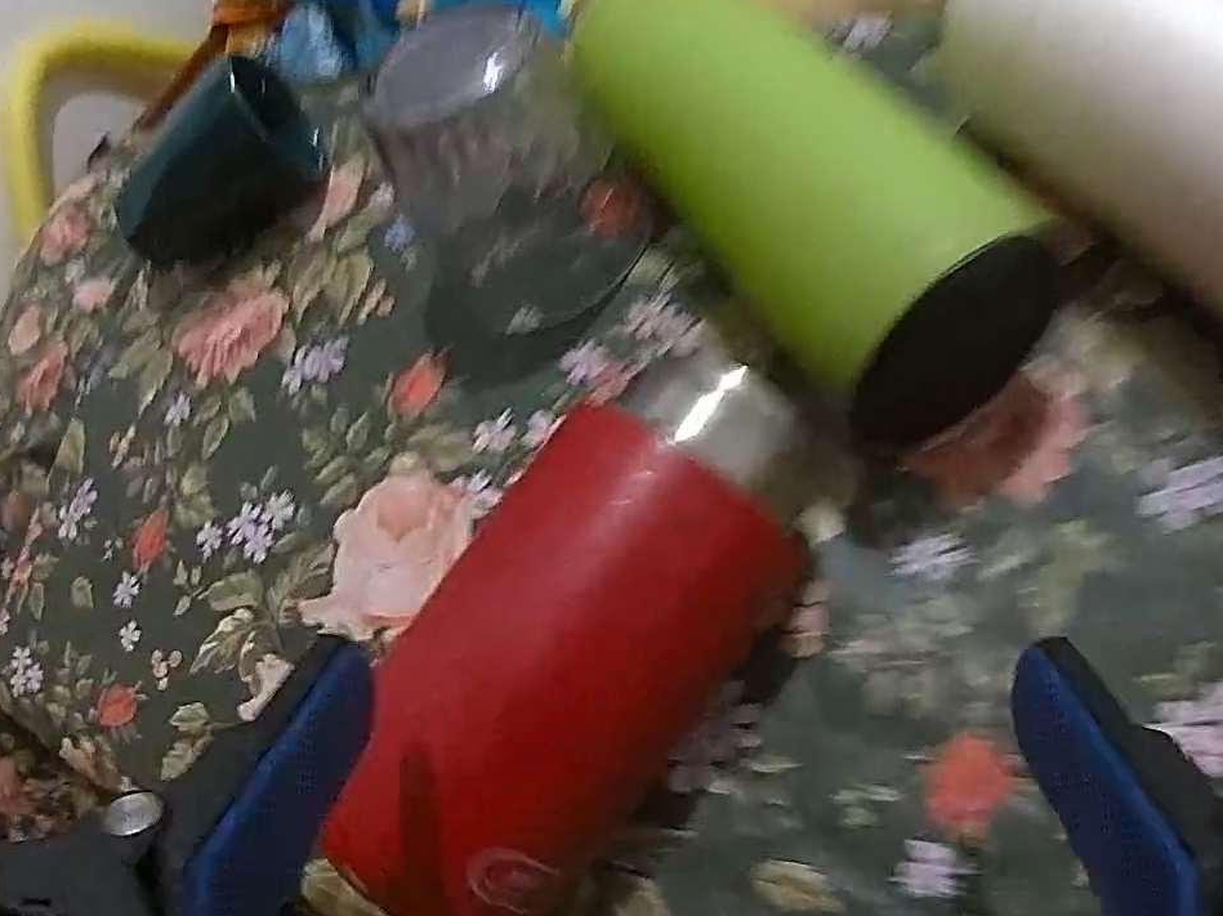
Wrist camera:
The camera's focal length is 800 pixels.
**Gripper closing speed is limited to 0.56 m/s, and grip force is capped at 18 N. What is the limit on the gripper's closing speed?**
0.56 m/s

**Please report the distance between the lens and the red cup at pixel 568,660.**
5.5 inches

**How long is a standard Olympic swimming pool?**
50 metres

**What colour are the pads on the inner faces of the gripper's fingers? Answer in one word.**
Blue

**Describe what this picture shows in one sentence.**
Several cylindrical containers, including red, green and clear ones, lie or stand on a dark floral fabric in front of a two-fingered gripper.

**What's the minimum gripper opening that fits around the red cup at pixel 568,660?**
2.2 inches

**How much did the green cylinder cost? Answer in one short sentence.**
I can't tell its price from the photo.

